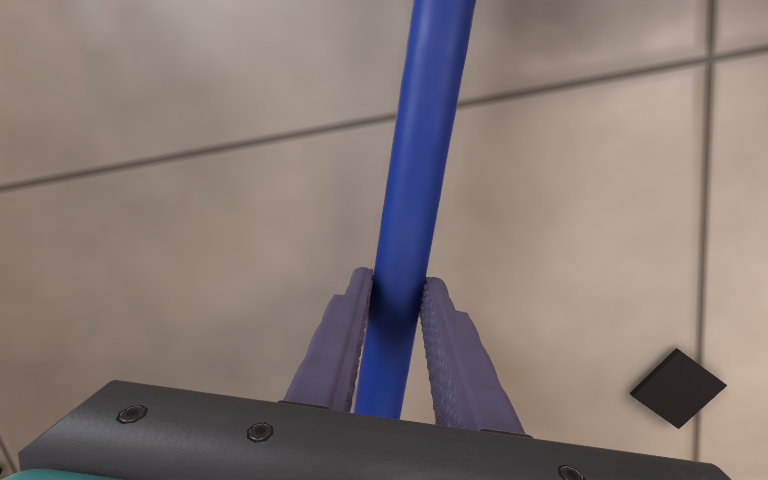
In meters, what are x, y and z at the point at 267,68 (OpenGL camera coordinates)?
(-0.078, 0.115, -0.234)

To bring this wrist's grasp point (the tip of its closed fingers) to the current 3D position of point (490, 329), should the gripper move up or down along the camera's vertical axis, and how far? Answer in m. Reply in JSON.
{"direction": "down", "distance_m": 0.040}

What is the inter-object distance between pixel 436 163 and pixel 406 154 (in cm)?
1.6

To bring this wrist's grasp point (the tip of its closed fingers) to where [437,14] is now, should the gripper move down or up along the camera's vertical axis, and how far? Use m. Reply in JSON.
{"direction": "up", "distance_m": 0.133}

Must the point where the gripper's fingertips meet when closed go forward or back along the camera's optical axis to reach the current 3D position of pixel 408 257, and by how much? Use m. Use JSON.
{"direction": "back", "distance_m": 0.021}

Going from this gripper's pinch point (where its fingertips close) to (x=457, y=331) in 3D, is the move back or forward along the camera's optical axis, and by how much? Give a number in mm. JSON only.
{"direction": "back", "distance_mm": 68}

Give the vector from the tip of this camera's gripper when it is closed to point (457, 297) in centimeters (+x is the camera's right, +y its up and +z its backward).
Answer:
(4.9, -1.4, -6.1)

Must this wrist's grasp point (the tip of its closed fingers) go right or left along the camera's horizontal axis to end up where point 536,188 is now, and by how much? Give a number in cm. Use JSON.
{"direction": "right", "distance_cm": 10.0}

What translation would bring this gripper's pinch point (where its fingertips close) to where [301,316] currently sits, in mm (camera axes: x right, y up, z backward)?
(-73, -30, -69)

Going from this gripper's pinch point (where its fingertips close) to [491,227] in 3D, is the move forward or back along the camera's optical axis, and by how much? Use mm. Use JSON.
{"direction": "forward", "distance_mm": 48}

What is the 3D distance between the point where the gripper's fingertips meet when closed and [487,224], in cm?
9.3

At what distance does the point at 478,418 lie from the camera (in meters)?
0.091

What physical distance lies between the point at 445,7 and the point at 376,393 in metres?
0.204

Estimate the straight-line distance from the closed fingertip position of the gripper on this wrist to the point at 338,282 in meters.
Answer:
0.075

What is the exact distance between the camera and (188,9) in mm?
228

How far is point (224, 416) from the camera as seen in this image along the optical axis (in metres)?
0.067

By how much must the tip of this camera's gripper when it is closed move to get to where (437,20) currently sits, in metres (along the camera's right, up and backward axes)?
(0.017, 0.131, 0.047)

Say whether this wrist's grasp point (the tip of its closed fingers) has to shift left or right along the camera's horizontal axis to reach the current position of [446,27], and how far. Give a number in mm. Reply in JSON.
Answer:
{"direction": "right", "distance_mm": 21}

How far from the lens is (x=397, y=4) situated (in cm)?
22.3

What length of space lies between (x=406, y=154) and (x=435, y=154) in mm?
14
